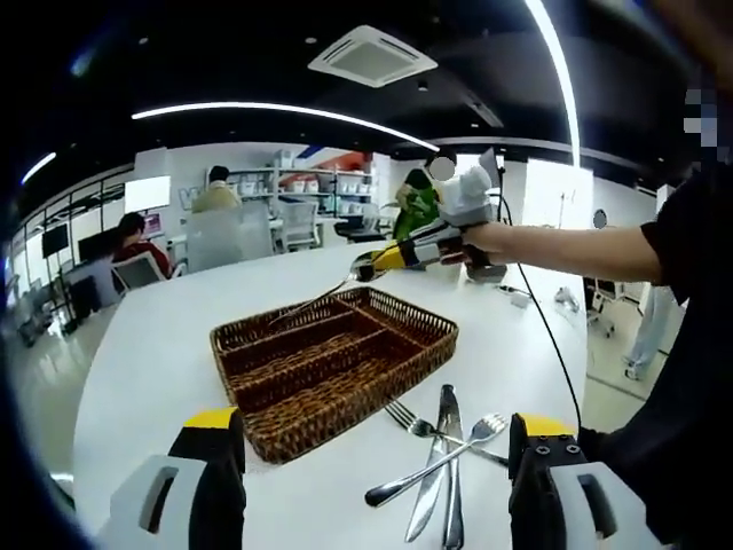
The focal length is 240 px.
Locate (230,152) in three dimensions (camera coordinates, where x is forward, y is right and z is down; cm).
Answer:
(322.5, -274.0, -264.2)

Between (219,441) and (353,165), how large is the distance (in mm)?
5747

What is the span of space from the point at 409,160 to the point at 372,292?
6.261 metres

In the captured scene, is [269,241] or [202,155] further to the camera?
[202,155]

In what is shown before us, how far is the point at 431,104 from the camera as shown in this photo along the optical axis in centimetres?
302.5

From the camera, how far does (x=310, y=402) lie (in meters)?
0.276

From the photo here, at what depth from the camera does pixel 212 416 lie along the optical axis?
79mm

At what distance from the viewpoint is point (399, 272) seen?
841 millimetres

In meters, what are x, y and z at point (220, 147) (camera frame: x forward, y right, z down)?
(3.055, -2.911, -2.730)

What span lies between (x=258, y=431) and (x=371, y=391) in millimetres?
145

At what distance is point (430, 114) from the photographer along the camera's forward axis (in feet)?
11.090

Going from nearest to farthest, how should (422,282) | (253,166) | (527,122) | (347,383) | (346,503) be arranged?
(346,503), (347,383), (422,282), (527,122), (253,166)

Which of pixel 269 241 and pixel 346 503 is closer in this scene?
pixel 346 503

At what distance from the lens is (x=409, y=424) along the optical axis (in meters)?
0.261

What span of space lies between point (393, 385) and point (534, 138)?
16.544 feet

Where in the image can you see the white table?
(138, 367)

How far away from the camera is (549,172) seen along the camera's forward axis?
3607 mm

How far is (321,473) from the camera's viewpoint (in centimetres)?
19.1
